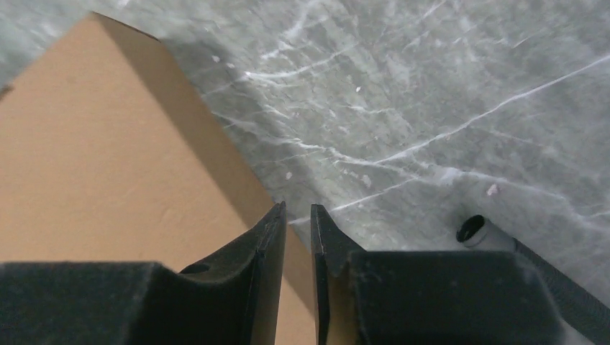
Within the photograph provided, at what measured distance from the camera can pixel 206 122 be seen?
200 mm

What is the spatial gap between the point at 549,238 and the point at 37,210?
32.3 centimetres

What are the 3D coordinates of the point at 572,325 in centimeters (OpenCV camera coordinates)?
(18.3, 10.8, 21.6)

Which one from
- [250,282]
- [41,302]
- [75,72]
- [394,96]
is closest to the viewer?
[41,302]

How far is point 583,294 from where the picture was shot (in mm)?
203

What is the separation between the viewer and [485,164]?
0.21 metres

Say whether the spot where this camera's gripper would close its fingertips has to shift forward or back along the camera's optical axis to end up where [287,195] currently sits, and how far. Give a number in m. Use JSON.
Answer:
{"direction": "forward", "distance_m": 0.075}

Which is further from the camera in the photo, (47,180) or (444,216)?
(444,216)

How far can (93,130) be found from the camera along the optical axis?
0.16 metres

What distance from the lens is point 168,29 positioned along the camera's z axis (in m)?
0.21

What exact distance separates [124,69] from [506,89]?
0.22m

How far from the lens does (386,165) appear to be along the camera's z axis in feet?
0.70

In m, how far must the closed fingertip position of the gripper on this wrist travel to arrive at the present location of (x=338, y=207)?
0.08

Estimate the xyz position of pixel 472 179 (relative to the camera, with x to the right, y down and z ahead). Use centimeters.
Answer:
(11.1, 0.6, 21.2)

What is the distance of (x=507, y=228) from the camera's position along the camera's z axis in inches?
8.51

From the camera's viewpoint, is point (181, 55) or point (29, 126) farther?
point (181, 55)

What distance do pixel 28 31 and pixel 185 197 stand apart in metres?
0.18

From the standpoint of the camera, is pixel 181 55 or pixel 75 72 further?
pixel 181 55

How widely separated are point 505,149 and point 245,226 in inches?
6.89

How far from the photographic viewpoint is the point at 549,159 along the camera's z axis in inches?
8.10

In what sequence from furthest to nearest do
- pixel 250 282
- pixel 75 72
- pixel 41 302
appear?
pixel 75 72
pixel 250 282
pixel 41 302

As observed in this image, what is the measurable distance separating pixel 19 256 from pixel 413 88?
26.0 cm

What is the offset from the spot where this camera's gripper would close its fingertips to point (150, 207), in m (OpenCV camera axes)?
(-0.081, 0.001, 0.019)

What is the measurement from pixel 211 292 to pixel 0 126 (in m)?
0.19

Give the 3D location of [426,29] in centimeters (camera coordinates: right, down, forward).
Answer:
(7.4, -9.0, 19.7)

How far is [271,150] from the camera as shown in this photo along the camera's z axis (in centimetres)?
21.9

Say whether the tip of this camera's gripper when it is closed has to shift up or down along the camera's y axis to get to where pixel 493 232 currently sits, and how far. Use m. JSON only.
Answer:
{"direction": "down", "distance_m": 0.021}
